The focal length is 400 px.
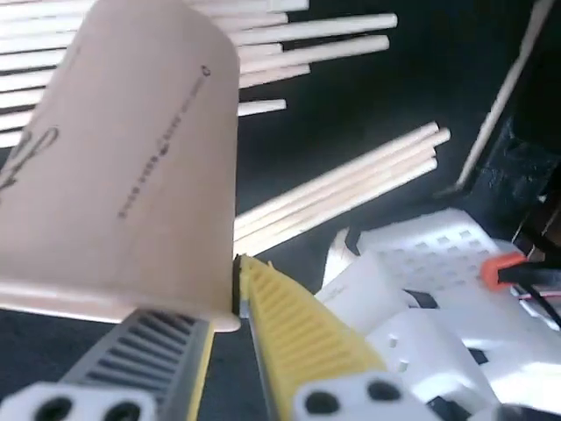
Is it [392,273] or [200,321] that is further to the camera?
[392,273]

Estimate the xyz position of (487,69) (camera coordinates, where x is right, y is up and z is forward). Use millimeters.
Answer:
(97, 61, 179)

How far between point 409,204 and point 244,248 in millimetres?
91

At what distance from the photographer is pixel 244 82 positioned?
0.18 meters

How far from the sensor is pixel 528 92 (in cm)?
18.4

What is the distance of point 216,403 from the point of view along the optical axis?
0.27m

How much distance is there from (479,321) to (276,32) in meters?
0.16

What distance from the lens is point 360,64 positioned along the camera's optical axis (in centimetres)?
17.8

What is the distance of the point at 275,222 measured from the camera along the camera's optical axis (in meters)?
0.21

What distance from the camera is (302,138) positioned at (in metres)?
0.19

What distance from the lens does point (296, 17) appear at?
6.65 inches

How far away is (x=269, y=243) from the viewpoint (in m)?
0.22

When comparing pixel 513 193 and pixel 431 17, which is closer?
pixel 431 17

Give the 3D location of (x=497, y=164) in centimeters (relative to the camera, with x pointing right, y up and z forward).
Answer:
(11.4, 2.0, 20.1)

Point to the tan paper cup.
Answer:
[123,167]

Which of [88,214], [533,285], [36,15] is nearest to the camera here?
[88,214]

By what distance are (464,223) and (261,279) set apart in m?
0.11
